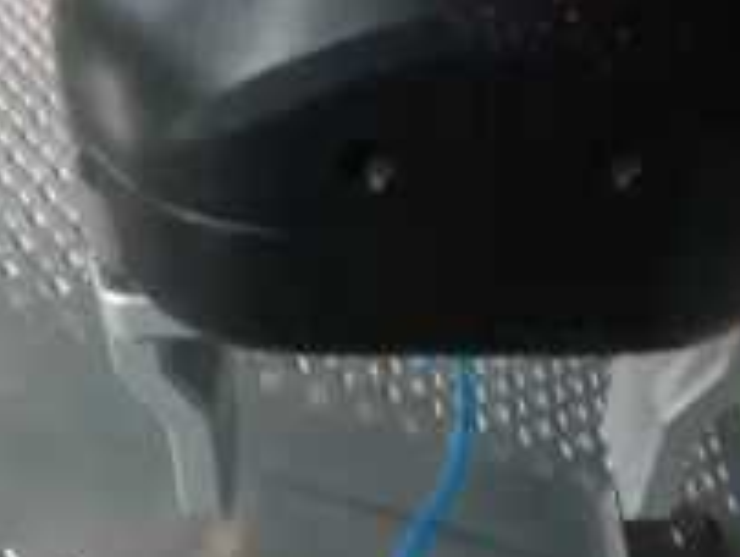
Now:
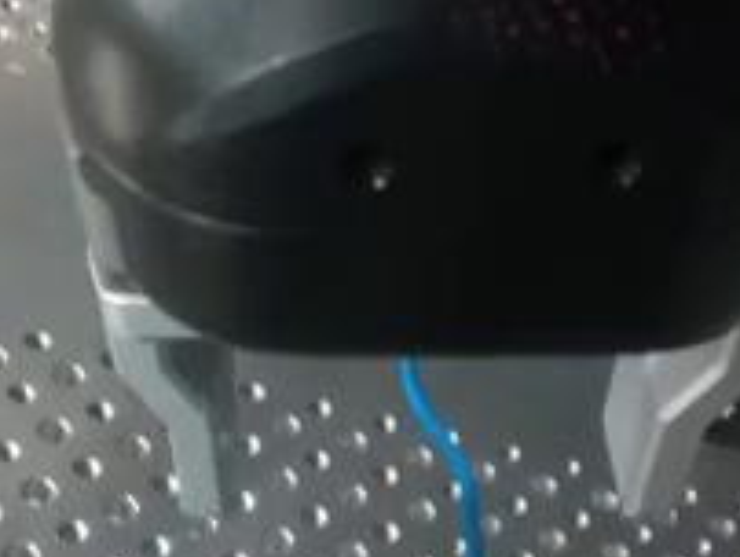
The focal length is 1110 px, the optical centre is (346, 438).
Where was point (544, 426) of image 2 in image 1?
out of view
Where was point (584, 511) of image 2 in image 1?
out of view
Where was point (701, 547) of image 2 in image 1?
out of view
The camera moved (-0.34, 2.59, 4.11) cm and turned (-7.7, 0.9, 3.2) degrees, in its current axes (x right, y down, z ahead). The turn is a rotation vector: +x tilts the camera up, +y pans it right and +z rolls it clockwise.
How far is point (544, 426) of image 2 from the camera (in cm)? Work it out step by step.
Match in image 1: out of view, so can't triangulate
Estimated depth ≈ 34.4 cm
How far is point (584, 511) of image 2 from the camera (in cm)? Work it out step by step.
Match in image 1: out of view, so can't triangulate
Estimated depth ≈ 32.6 cm
